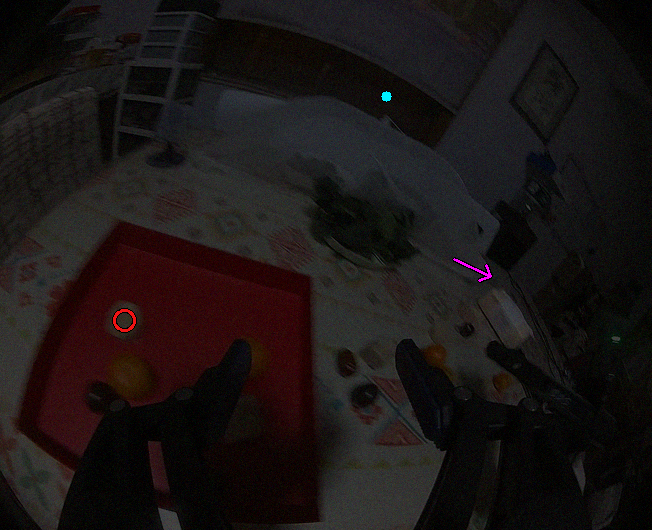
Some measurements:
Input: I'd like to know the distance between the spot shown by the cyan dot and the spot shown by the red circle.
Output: I'd say 62.5 inches.
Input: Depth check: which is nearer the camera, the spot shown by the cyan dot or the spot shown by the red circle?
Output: The spot shown by the red circle is nearer the lens.
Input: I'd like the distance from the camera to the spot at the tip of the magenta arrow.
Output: 27.4 inches.
